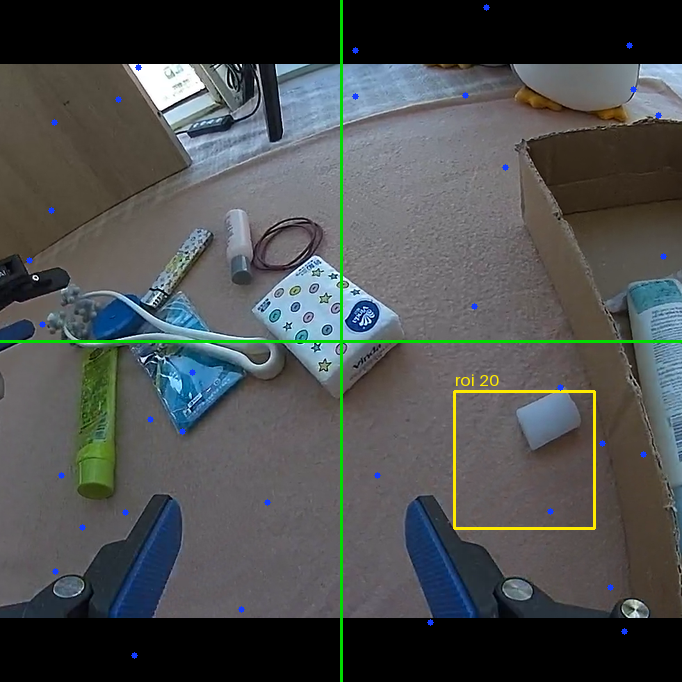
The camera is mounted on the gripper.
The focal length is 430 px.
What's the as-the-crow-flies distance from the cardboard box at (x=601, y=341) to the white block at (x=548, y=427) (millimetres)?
Best guess: 49 mm.
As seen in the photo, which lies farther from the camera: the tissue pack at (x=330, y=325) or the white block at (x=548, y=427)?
The tissue pack, by depth.
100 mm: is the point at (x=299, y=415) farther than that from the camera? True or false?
true
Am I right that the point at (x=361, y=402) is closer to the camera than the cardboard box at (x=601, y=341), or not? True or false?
false
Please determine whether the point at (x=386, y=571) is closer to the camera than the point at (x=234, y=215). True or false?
true
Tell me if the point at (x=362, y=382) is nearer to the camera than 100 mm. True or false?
false
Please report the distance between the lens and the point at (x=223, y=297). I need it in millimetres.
That's 312 mm.
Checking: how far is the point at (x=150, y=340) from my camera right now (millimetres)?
That's 286 mm.
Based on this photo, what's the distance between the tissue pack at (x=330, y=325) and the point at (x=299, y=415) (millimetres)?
Somewhere around 55 mm.
